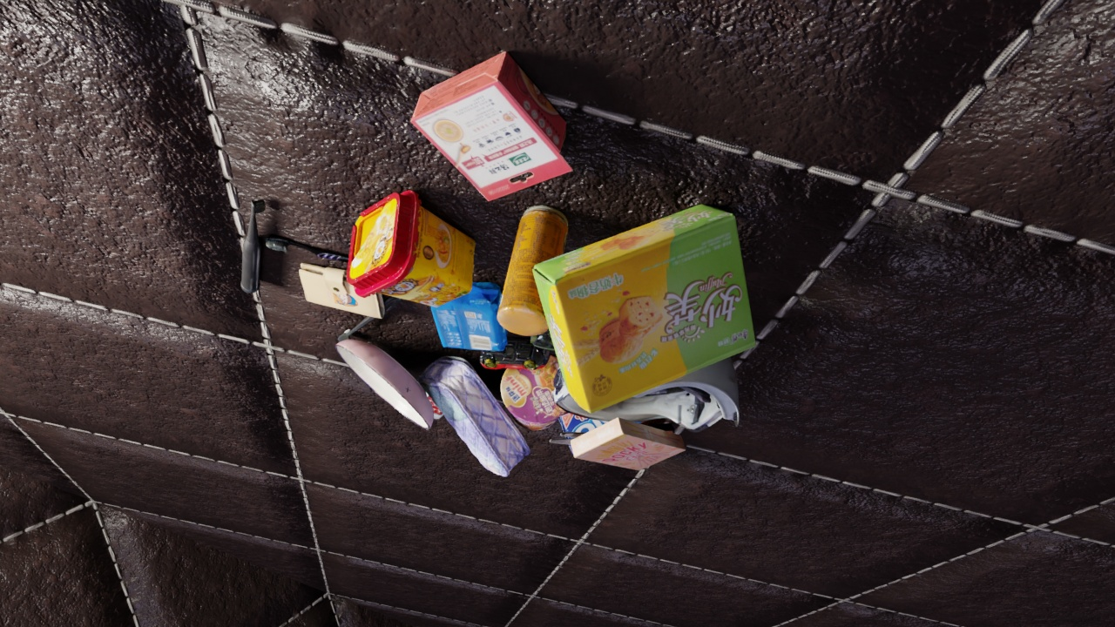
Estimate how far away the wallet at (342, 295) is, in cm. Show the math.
Opposite edges: (299, 279), (383, 300)
True size: about 12.2 cm
Size in pixels = sqrt((383 - 299)^2 + (300 - 279)^2) = 87 px
Focal length: about 800 px
Distance from the camera = focal length * true size / size in pixels = 800 * 12.2 / 87 = 112.2 cm
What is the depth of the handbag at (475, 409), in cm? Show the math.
Opposite edges: (435, 361), (514, 467)
True size: about 20.7 cm
Size in pixels = sqrt((514 - 435)^2 + (467 - 361)^2) = 132 px
Distance from the camera = focal length * true size / size in pixels = 800 * 20.7 / 132 = 125.5 cm
